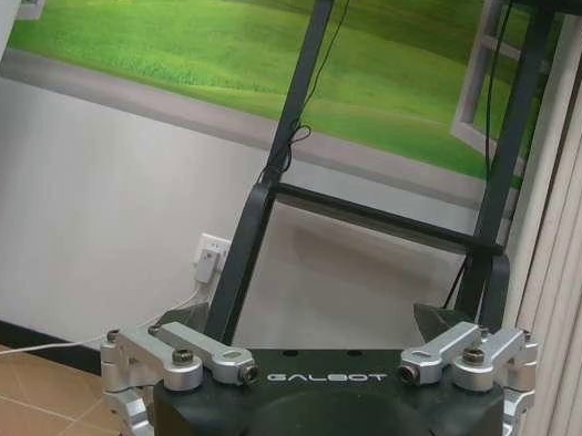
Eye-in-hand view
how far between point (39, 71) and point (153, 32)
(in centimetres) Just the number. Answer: 33.2
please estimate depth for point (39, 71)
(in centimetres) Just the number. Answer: 117.8
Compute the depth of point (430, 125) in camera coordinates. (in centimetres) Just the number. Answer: 116.1
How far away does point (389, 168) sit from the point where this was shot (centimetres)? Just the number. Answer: 115.8
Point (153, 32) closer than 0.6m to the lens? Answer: Nope
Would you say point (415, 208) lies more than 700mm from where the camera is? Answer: Yep
